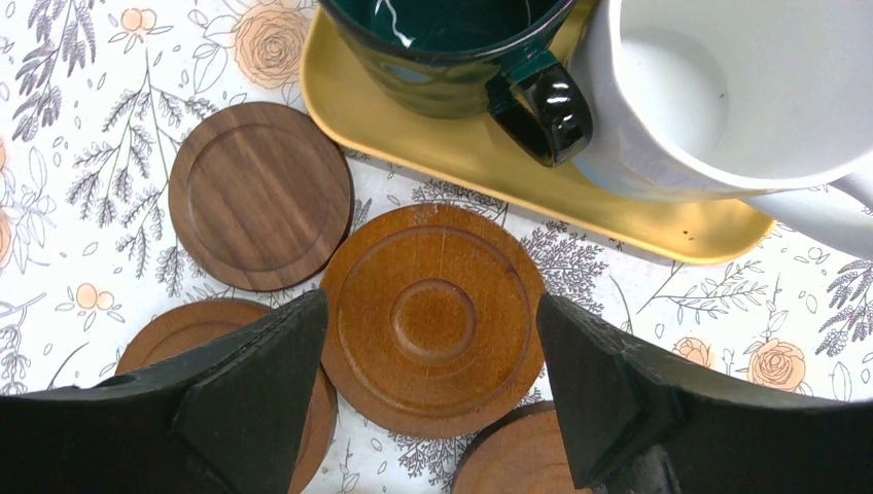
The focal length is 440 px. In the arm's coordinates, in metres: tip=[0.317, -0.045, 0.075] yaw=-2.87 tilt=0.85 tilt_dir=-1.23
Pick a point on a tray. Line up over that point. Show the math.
Tray: at (462, 151)
Going straight down, the gripper lands at: (443, 289)
Offset right in the image ≈ 0.009 m
Offset up in the image ≈ 0.064 m
Image right, in the arm's axes = (cos(yaw), sin(yaw)) = (cos(-2.87), sin(-2.87)) = (-0.963, -0.268)
Image up, in the arm's axes = (-sin(yaw), cos(yaw)) = (0.268, -0.963)
Move = offset right × image right + offset up × image up = 0.009 × (-0.963, -0.268) + 0.064 × (0.268, -0.963) = (0.008, -0.064) m
Target = tip + move = (0.317, -0.045) + (0.008, -0.064) = (0.325, -0.109) m
Distance to move = √(0.008² + (-0.064)²) = 0.064 m
Lined up already (within 0.02 m)? 0.064 ≥ 0.02, so no
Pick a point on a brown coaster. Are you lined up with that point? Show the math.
Brown coaster: at (262, 201)
Going straight down, the gripper lands at: (443, 289)
Offset right in the image ≈ -0.085 m
Offset up in the image ≈ 0.040 m
Image right, in the arm's axes = (cos(yaw), sin(yaw)) = (cos(-2.87), sin(-2.87)) = (-0.963, -0.268)
Image up, in the arm's axes = (-sin(yaw), cos(yaw)) = (0.268, -0.963)
Move = offset right × image right + offset up × image up = -0.085 × (-0.963, -0.268) + 0.040 × (0.268, -0.963) = (0.093, -0.016) m
Target = tip + move = (0.317, -0.045) + (0.093, -0.016) = (0.410, -0.061) m
Distance to move = √(0.093² + (-0.016)²) = 0.094 m
Lined up (within 0.02 m)? 0.094 ≥ 0.02, so no
